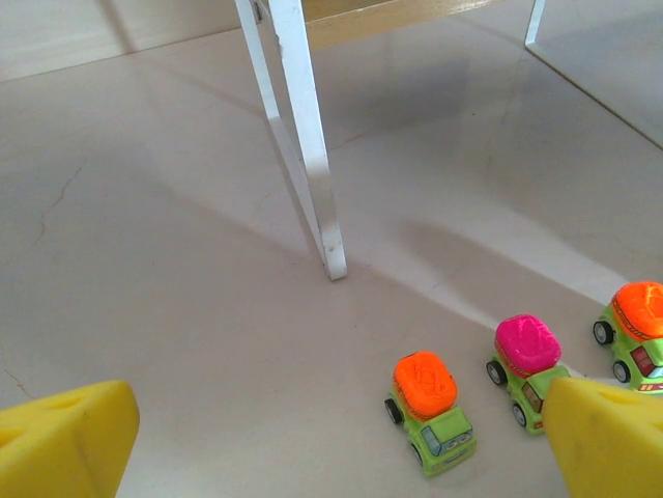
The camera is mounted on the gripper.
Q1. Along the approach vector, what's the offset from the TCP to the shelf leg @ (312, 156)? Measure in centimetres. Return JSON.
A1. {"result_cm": 12.6}

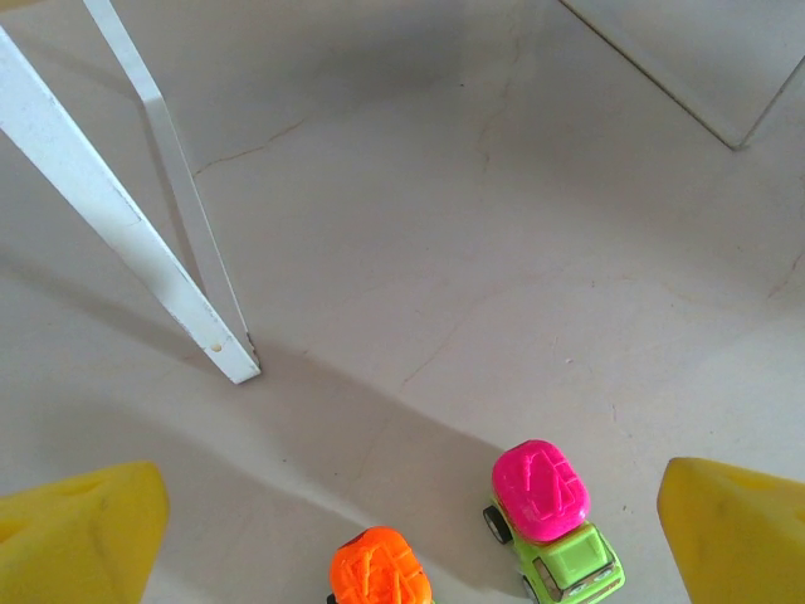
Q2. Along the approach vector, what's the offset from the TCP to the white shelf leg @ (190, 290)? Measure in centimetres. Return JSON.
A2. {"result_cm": 6.6}

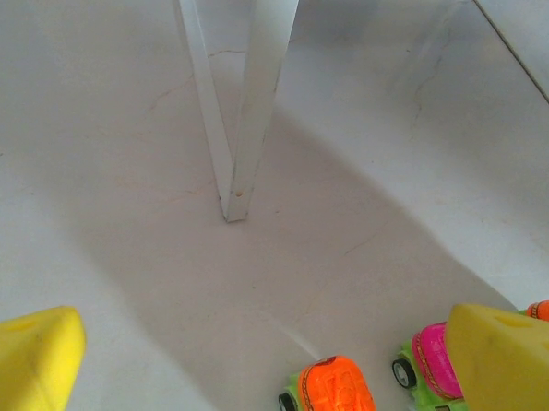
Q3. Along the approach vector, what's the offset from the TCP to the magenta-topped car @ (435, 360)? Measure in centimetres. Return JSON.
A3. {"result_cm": 3.9}

